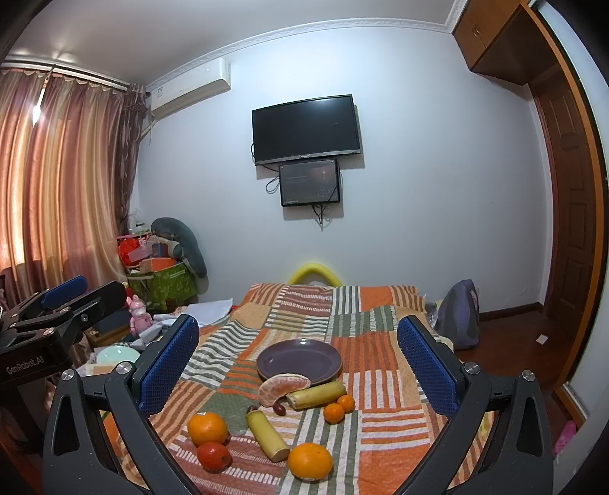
sensor-to-pixel <281, 81> distance:
4.7 ft.
camera range to pixel <431, 157>:
4.3 ft.
pixel <195, 99> observed depth:
5.2 ft.
pixel <358, 110> range from camera:
4.5 ft.
pixel <383, 325>/pixel <373, 195> farther from lens:
Pixel <373, 195>.
